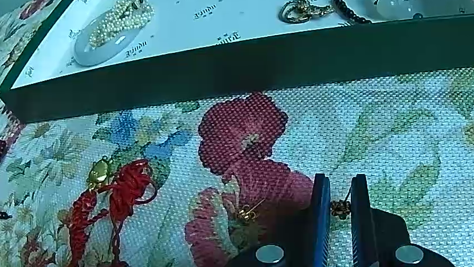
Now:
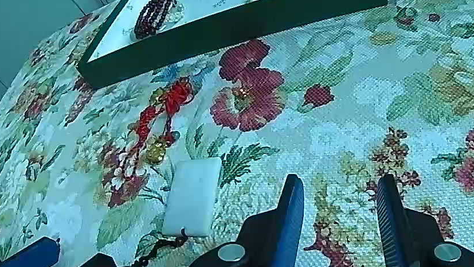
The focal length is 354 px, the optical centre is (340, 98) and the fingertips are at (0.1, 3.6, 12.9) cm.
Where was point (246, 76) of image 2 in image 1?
[246, 173]
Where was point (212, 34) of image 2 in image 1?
[191, 75]
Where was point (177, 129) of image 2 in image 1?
[131, 256]
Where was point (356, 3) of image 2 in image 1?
[440, 60]
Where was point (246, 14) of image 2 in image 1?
[255, 55]
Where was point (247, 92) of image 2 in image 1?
[252, 212]
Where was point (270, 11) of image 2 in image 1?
[295, 54]
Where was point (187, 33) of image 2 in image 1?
[151, 69]
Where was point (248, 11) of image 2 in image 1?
[260, 50]
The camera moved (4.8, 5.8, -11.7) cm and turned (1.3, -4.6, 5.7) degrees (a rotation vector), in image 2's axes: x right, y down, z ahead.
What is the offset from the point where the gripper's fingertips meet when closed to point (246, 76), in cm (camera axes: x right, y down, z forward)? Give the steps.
Match in image 1: (246, 173)
Lens distortion: small
Corrected for the turn = (246, 173) rotated by (-1.3, 4.6, -5.7) degrees = (284, 188)
Disparity in y = 188 - 76 = 112 px
Pixels from centre = 188 - 98 = 90 px
Depth = (focal length · move down - pixels from centre · move ahead) / disparity = (354 · 5.8 - 90 · (-11.7)) / 112 = (2053.2 - (-1053)) / 112 = 3106.2 / 112 = 27.7 cm
Right of the camera ≈ -7.6 cm
Down from the camera ≈ -1.7 cm
Offset = (right, down, depth) - fingertips = (-7.6, -1.7, 27.7) - (0.1, 3.6, 12.9) = (-7.7, -5.3, 14.8) cm
Between the fingers? no
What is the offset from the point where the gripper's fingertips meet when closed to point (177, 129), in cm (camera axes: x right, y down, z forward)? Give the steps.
Match in image 1: (131, 256)
Lens distortion: too large to triangulate
Depth by eye ≈ 25.0 cm
Right of the camera ≈ -12.5 cm
Down from the camera ≈ 2.4 cm
Offset = (right, down, depth) - fingertips = (-12.5, 2.4, 25.0) - (0.1, 3.6, 12.9) = (-12.6, -1.2, 12.1) cm
Between the fingers? no
